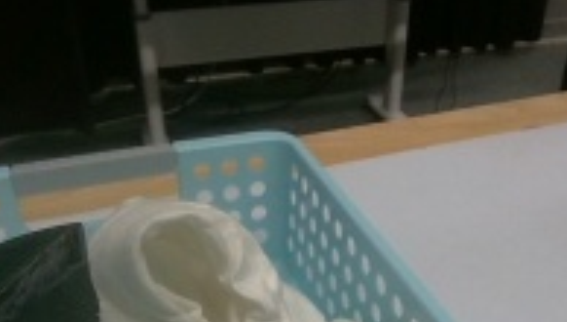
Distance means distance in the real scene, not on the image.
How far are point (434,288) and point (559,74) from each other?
I'd say 241.1cm.
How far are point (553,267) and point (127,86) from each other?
I'd say 197.5cm.
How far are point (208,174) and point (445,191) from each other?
I'd say 19.7cm.
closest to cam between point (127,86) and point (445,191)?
That's point (445,191).
